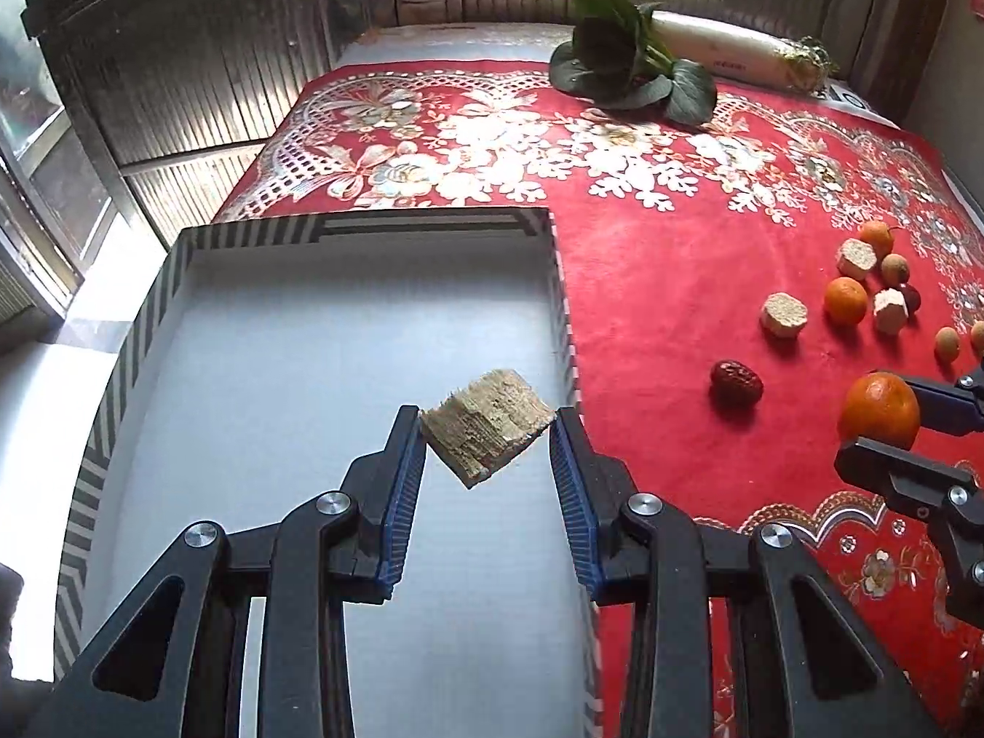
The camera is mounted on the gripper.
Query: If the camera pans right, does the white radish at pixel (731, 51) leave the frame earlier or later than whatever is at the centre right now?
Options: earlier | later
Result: later
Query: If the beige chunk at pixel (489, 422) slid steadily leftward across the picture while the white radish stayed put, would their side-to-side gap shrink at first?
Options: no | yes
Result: no
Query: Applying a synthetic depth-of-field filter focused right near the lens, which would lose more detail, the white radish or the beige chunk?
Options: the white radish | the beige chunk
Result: the white radish
